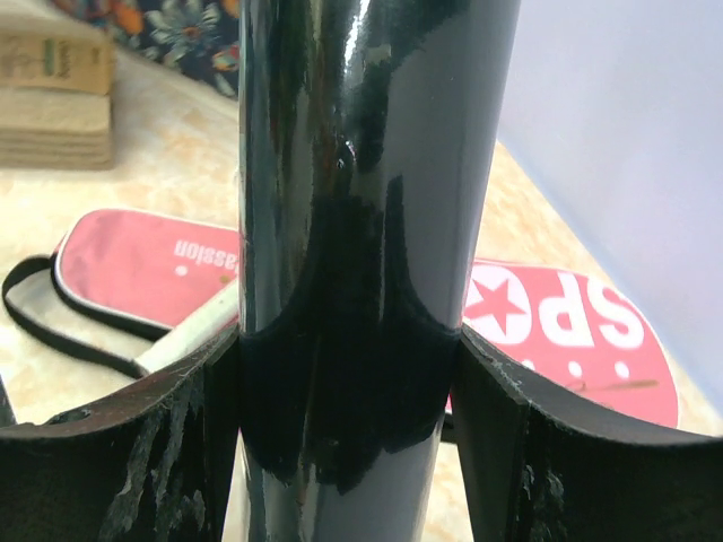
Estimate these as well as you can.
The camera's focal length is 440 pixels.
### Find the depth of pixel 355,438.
Maybe 10.9 cm.

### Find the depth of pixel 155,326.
Maybe 37.1 cm.

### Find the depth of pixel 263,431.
Maybe 11.5 cm.

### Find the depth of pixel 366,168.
Maybe 9.0 cm.

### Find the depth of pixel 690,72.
Maybe 51.7 cm.

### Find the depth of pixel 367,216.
Maybe 9.3 cm.

